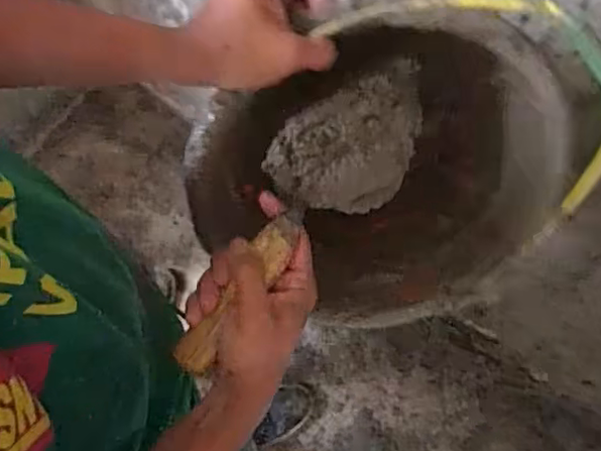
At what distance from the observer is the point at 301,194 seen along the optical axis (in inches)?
18.08

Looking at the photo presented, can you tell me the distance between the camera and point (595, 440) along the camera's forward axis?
1.273 m

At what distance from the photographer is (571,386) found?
3.973 feet

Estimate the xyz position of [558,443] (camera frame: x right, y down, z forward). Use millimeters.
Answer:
(538, 455, 1285)

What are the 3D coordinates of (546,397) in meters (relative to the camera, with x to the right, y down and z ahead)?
(0.515, 0.360, 1.289)

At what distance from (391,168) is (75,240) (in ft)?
0.785

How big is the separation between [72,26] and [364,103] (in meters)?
0.200

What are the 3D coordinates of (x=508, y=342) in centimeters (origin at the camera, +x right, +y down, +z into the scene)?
(43.6, 24.5, 128.7)

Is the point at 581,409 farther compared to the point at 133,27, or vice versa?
the point at 581,409

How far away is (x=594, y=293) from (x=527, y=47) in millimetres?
521

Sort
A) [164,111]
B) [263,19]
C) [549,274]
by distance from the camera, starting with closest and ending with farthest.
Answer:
[263,19]
[549,274]
[164,111]

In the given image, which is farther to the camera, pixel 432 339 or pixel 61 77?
pixel 432 339

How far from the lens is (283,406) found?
1.283 meters

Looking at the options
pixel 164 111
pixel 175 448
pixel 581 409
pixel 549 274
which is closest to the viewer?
pixel 175 448

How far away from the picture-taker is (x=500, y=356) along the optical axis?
1304 mm

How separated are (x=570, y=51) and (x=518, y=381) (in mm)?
942

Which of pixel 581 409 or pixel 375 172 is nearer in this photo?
pixel 375 172

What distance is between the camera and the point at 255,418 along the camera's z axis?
0.420 m

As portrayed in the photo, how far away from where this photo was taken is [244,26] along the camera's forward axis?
37.5 centimetres

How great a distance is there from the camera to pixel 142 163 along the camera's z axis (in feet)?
4.785

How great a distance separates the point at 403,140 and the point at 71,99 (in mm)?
1187

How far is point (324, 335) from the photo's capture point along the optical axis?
135.6cm

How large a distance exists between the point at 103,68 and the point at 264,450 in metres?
1.057
